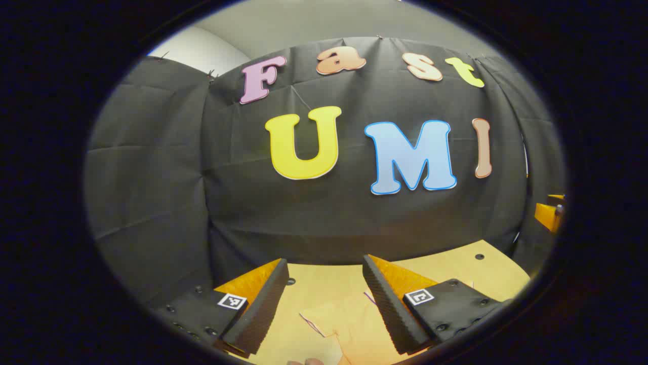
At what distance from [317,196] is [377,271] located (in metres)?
0.624

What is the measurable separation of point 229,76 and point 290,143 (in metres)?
0.948

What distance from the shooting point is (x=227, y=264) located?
32.00 inches

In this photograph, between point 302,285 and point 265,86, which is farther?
point 265,86

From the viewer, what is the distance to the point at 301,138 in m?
0.739

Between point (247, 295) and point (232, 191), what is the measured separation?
86.4 centimetres

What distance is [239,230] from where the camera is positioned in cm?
80.4

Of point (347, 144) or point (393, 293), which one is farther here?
point (347, 144)

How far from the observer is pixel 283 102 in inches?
30.40

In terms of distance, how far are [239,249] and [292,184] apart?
1.861 feet

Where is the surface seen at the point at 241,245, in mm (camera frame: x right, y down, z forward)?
(-475, 396, 805)

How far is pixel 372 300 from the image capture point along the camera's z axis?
42.9 cm

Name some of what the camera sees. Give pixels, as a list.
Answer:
- wooden table (455, 268)
- tabletop (478, 257)
- pale orange shirt (349, 324)

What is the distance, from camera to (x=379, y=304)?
0.079 meters

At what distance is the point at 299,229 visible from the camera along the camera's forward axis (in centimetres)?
74.7

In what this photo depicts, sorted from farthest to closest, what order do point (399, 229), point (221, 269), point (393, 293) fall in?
point (221, 269), point (399, 229), point (393, 293)

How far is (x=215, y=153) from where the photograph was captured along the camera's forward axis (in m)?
0.820

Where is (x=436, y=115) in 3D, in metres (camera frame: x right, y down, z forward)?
(0.550, -0.387, 0.570)
